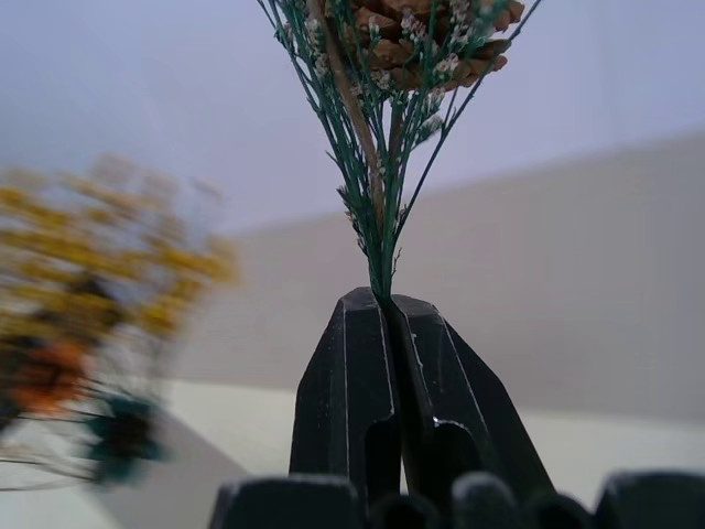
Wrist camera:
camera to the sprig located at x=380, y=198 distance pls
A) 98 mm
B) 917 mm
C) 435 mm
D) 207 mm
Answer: A
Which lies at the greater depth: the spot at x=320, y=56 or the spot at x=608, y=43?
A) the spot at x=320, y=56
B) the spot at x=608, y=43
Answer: B
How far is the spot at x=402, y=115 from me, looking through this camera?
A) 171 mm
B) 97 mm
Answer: B
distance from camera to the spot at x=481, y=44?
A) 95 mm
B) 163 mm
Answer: A
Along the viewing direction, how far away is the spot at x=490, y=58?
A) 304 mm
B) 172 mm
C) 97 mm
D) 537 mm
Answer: C
